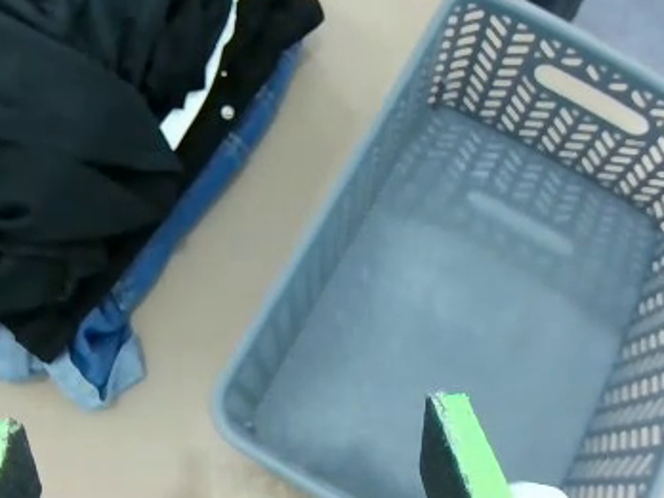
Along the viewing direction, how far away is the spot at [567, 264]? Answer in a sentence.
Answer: Relative to the camera, the spot at [567, 264] sits at a depth of 47.5 cm.
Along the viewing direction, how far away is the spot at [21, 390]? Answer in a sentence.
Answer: Relative to the camera, the spot at [21, 390] sits at a depth of 42.4 cm.
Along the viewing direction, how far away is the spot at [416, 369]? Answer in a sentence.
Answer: Relative to the camera, the spot at [416, 369] sits at a depth of 44.4 cm.
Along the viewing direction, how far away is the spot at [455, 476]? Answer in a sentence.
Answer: Relative to the camera, the spot at [455, 476] sits at a depth of 11.6 cm.
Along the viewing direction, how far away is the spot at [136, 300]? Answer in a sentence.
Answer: Relative to the camera, the spot at [136, 300] sits at a depth of 43.5 cm.
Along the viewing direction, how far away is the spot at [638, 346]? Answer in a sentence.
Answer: Relative to the camera, the spot at [638, 346] sits at a depth of 42.7 cm.
